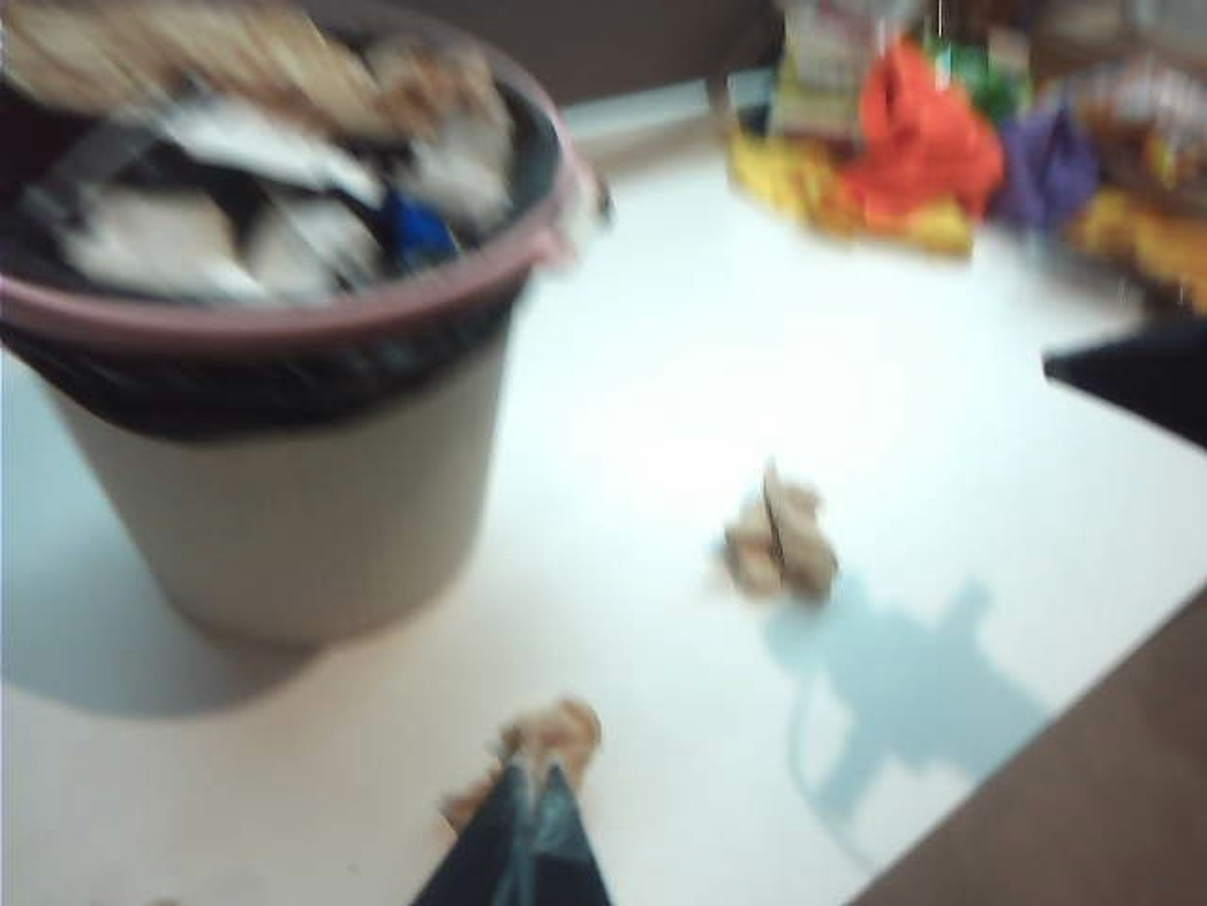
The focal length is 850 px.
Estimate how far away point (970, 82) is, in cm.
87.3
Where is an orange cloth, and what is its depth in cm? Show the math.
Position in the image: (932, 150)
Edge pixels: (862, 125), (1003, 161)
Apparent span = √((1003 − 862)² + (161 − 125)²) = 146 px
Actual span ≈ 15.1 cm
Depth = focal length × actual span / apparent span = 850 × 15.1 / 146 = 87.9 cm
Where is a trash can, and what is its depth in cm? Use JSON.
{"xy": [291, 457], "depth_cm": 32.6}
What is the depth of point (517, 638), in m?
0.486
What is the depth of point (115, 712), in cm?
42.7
